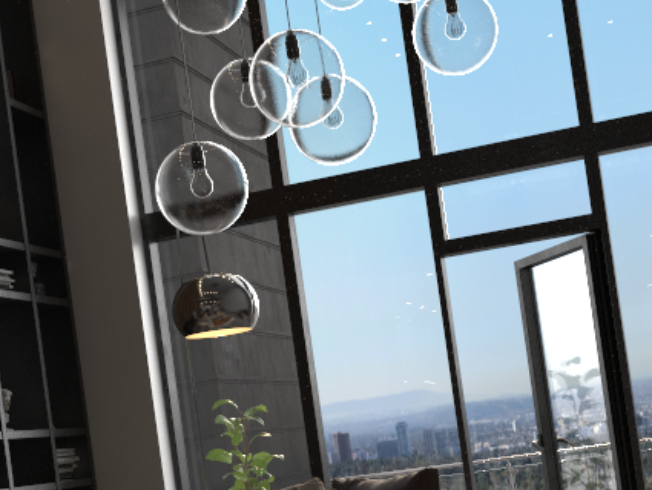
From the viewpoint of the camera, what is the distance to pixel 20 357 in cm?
728

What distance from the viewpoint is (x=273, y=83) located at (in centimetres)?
334

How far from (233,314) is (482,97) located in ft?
10.3

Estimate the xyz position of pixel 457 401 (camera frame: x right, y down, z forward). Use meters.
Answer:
(0.71, 0.85, 7.25)

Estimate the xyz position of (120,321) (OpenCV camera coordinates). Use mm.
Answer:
(-1178, 440, 7668)

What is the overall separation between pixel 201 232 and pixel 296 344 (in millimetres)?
4125

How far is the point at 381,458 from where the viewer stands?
24.4ft

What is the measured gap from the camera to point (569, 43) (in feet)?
24.0

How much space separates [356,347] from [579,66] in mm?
1901

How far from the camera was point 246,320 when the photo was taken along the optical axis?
4836 mm

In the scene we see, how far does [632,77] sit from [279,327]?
2326 mm

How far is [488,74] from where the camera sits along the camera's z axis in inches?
296

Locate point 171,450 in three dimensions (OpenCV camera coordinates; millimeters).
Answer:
(-896, 1186, 7669)

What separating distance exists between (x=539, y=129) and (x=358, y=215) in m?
1.08

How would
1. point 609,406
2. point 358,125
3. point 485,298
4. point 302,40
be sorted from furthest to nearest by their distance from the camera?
point 485,298, point 609,406, point 358,125, point 302,40

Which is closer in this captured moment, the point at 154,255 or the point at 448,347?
the point at 448,347

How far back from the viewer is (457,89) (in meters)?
7.55

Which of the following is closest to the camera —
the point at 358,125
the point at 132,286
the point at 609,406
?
the point at 358,125

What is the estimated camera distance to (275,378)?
766 cm

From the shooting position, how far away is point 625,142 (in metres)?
7.16

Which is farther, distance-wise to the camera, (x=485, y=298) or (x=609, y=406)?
(x=485, y=298)

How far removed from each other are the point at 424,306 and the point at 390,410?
61cm
